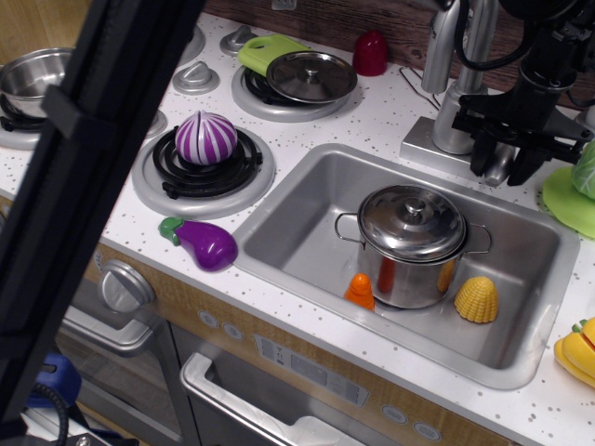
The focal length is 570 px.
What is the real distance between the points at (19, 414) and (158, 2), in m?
0.142
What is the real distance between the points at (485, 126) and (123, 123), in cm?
36.1
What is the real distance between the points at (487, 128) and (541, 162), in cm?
5.1
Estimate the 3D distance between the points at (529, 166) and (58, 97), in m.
0.395
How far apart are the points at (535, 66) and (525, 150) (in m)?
0.091
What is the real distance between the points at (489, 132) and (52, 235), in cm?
37.4
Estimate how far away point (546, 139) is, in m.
0.446
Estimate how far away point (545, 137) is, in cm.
44.7
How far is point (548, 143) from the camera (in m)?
0.447
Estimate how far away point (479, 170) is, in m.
0.484
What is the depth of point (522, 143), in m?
0.458
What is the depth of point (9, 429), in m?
0.189
